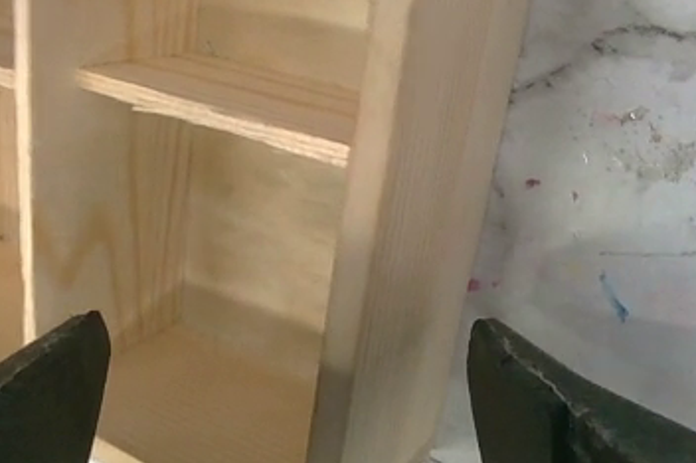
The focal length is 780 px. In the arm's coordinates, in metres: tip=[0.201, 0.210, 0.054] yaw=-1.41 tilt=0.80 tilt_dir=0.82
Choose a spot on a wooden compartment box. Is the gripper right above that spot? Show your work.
Wooden compartment box: pixel (165, 22)
Going straight down, the gripper lands at: (383, 279)
Error right in the image ≈ -0.046 m
Error up in the image ≈ 0.059 m
Image right, in the arm's axes = (cos(yaw), sin(yaw)) = (cos(-1.41), sin(-1.41)) = (0.160, -0.987)
Image up, in the arm's axes = (-sin(yaw), cos(yaw)) = (0.987, 0.160)
Move = error right * image right + error up * image up = -0.046 * (0.160, -0.987) + 0.059 * (0.987, 0.160) = (0.051, 0.055) m
Target = tip + move = (0.201, 0.210) + (0.051, 0.055) = (0.252, 0.265) m
Distance to move = sqrt(0.051^2 + 0.055^2) = 0.075 m
Lined up (within 0.02 m)? 0.075 >= 0.02, so no
